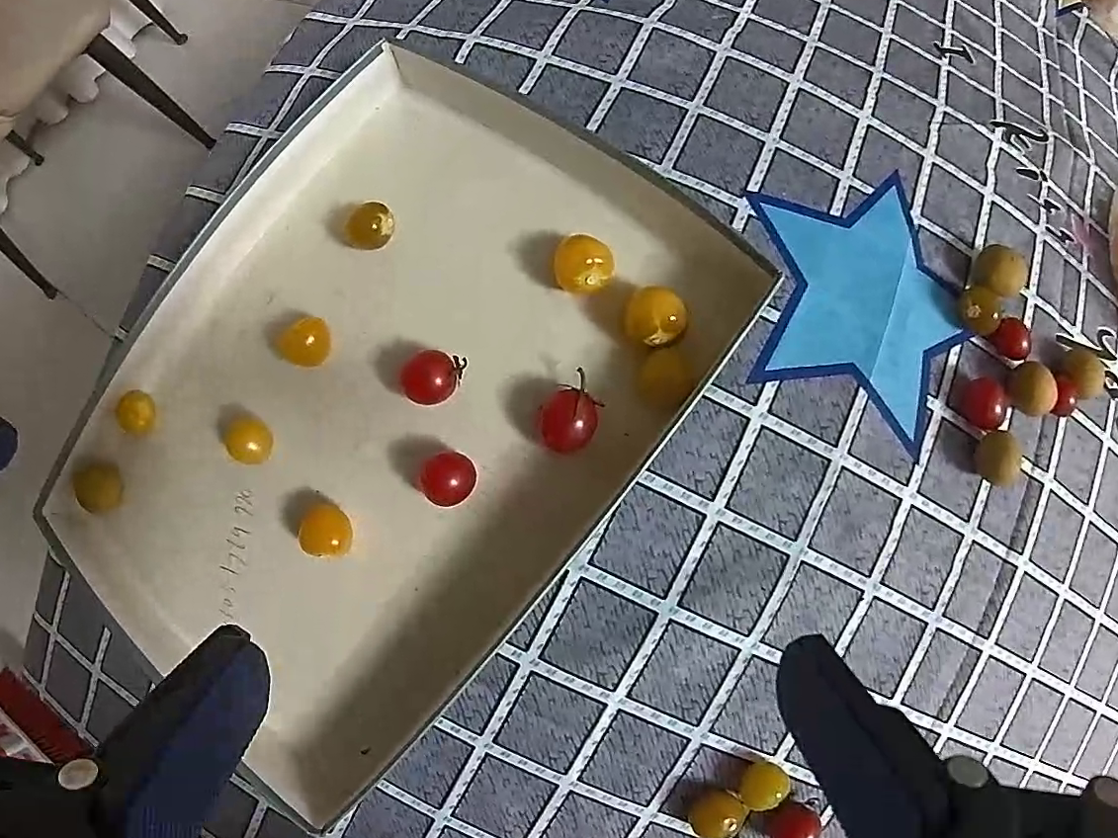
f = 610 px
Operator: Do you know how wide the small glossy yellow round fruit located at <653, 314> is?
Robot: 25mm
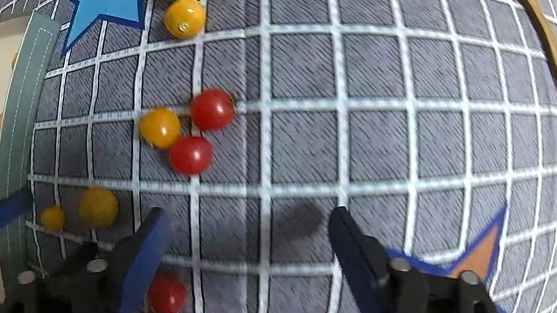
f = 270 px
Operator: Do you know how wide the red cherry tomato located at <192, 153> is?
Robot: 20mm
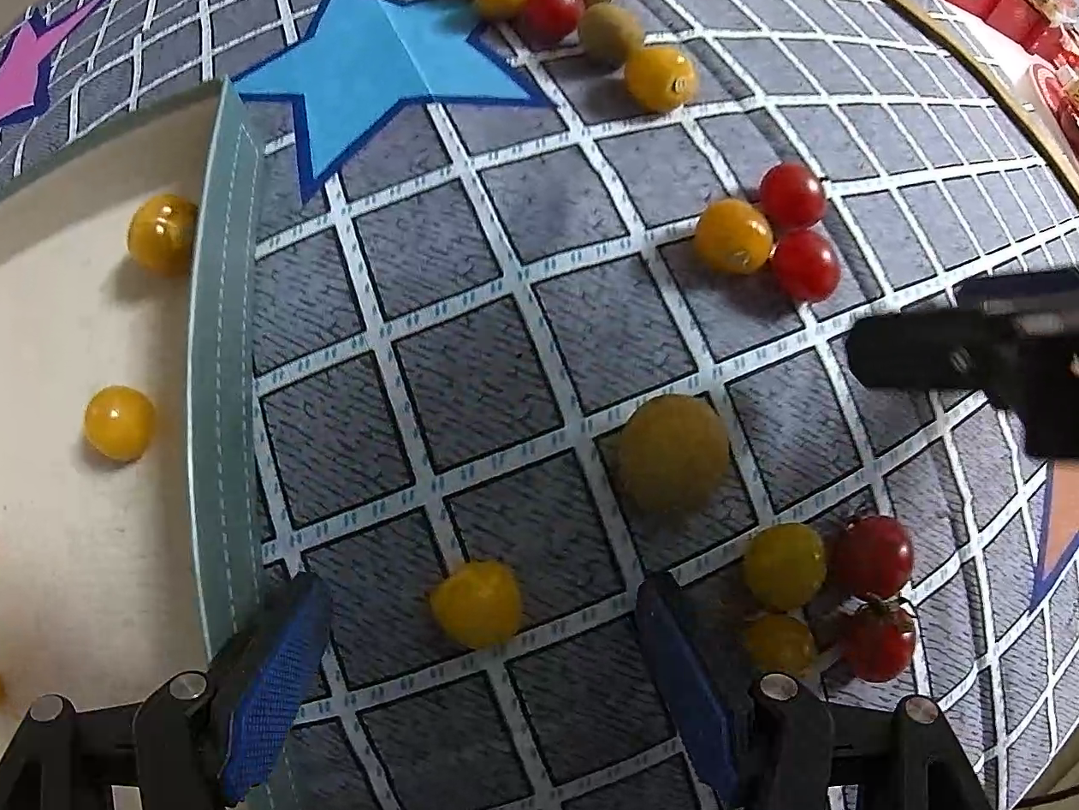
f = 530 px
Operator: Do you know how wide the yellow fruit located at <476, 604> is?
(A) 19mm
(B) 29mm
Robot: A
